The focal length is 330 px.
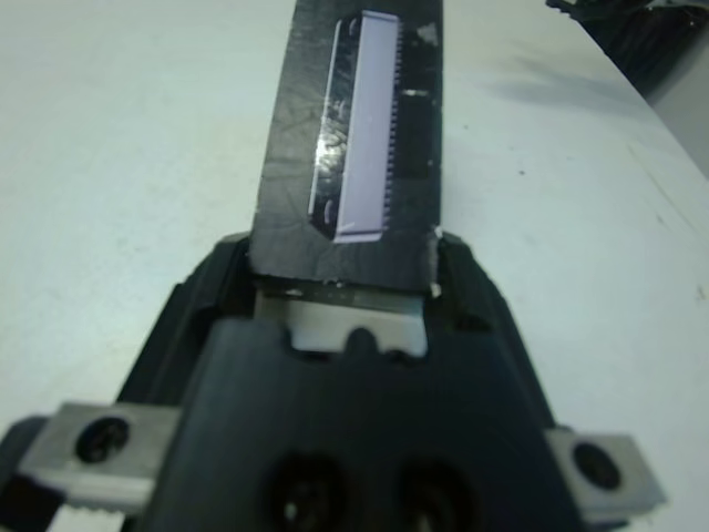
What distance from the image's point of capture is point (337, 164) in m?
0.103

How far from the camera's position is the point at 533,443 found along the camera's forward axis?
0.045 meters

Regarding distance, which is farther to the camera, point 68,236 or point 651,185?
point 651,185

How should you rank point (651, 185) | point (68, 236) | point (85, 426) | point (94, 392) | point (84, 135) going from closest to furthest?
point (85, 426) < point (94, 392) < point (68, 236) < point (84, 135) < point (651, 185)

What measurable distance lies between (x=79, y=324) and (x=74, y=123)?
117mm

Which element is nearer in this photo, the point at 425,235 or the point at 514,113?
the point at 425,235

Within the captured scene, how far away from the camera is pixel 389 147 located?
0.345ft

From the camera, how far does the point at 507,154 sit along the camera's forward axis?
20.0 cm

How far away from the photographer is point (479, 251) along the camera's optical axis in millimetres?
149

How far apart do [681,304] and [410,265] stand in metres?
0.151

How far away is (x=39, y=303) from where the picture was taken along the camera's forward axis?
0.106 meters

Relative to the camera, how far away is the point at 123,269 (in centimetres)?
11.7

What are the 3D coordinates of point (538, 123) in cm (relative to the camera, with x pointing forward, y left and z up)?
(23.0, -14.2, 10.2)

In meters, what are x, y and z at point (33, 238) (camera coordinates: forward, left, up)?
(0.119, 0.113, 0.011)

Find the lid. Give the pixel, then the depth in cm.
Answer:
[357,143], 10.6 cm

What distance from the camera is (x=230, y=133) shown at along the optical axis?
17.3 centimetres

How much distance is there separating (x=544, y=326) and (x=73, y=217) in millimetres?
191

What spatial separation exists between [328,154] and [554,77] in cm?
29.6
